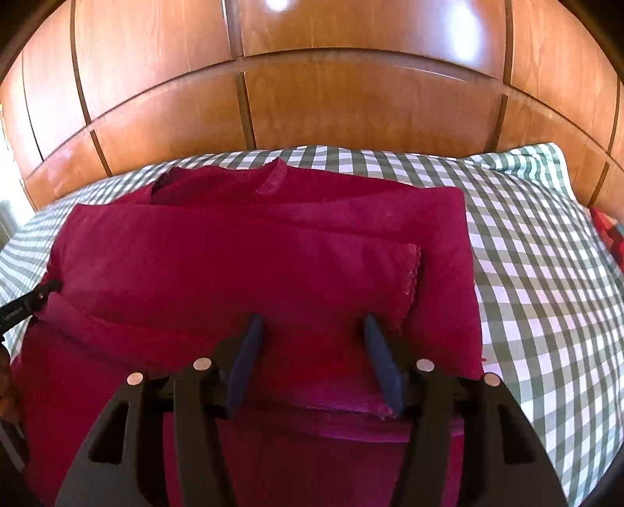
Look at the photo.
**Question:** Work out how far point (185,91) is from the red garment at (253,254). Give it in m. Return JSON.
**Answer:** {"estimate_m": 0.37}

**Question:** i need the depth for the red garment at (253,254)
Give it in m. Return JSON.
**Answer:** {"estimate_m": 0.15}

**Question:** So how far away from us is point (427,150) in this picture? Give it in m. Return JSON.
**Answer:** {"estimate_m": 0.34}

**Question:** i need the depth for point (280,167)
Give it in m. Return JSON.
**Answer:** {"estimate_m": 0.24}

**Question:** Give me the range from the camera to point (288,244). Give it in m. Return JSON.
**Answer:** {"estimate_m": 0.15}

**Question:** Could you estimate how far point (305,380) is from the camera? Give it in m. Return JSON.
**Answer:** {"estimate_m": 0.10}

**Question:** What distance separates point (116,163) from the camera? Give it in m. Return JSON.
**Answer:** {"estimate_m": 0.40}

